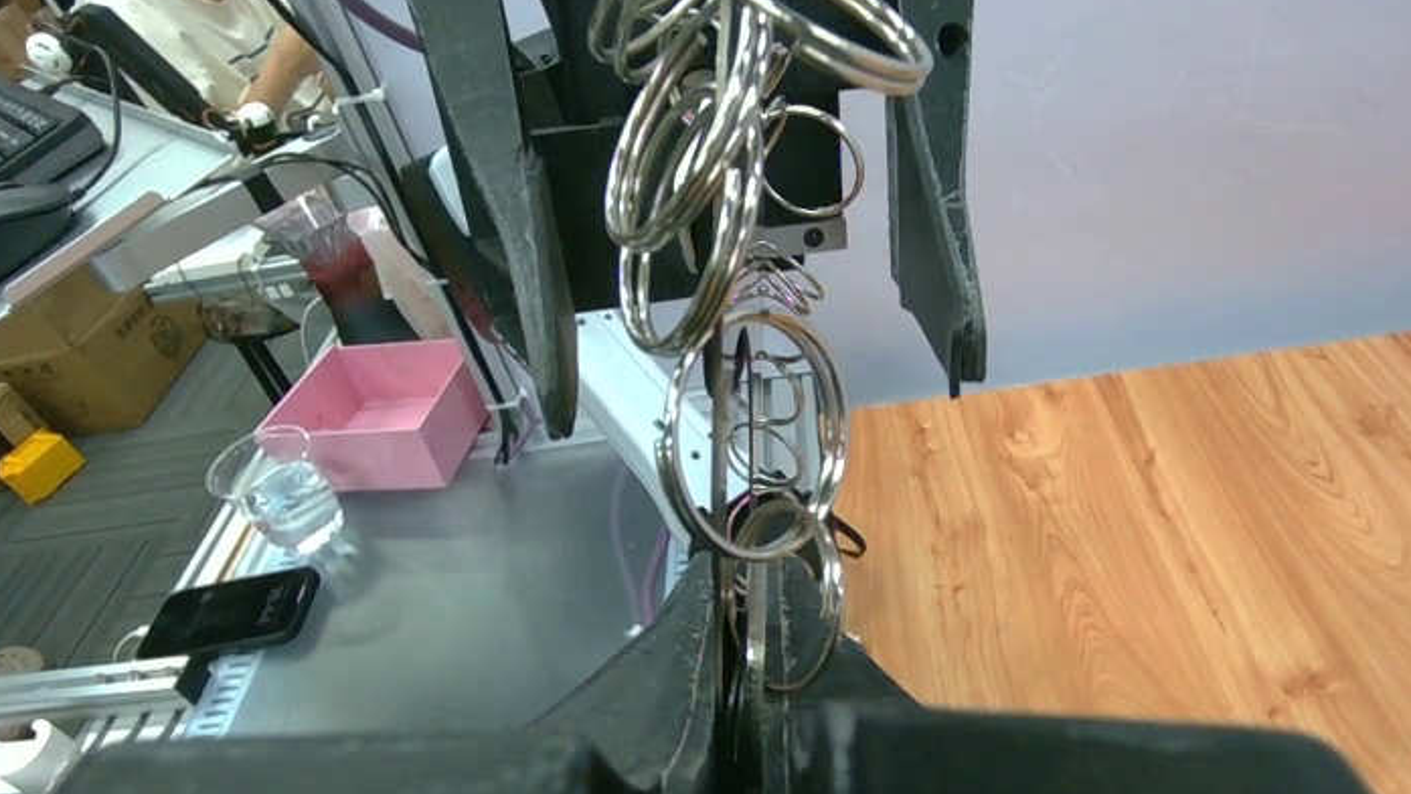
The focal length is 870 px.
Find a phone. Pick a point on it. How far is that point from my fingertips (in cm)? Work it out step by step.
Where the fingertips would meet: pixel (709, 576), depth ≈ 14.9 cm
Phone: pixel (237, 616), depth ≈ 72.3 cm
Ahead = object depth − fingertip depth = 72.3 − 14.9 = 57.4 cm
Right of the fingertips ≈ -41.9 cm
Down from the fingertips ≈ 10.4 cm
Straight-line distance = √(ahead² + right² + down²) = √(57.4² + (-41.9)² + 10.4²) = 71.8 cm
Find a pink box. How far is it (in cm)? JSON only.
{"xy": [385, 404], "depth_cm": 92.4}
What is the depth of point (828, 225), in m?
0.255
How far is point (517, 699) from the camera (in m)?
0.630
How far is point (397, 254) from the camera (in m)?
0.861
